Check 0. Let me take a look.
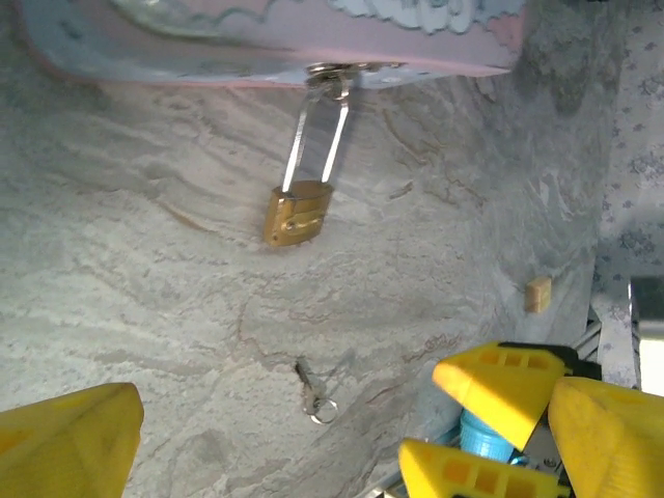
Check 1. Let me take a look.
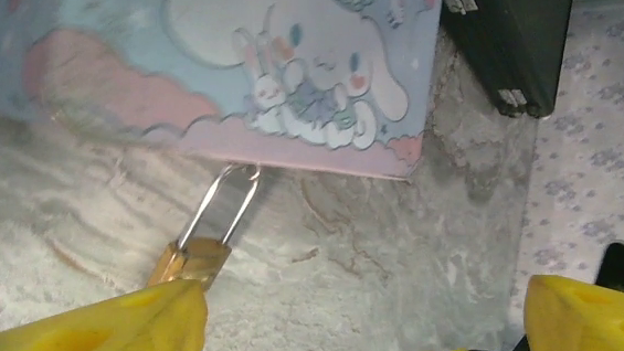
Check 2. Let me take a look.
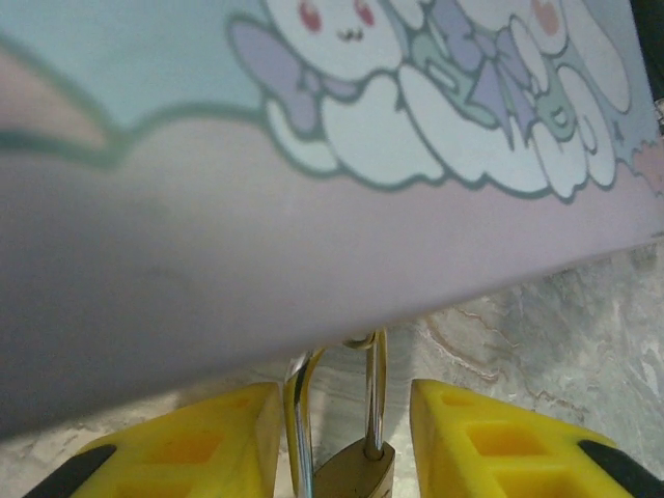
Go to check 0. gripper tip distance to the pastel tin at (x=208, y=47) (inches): 3.2
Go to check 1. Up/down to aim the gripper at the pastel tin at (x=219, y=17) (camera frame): up
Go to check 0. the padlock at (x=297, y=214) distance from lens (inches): 6.9
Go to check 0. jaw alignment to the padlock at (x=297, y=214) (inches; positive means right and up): -0.7, +0.3
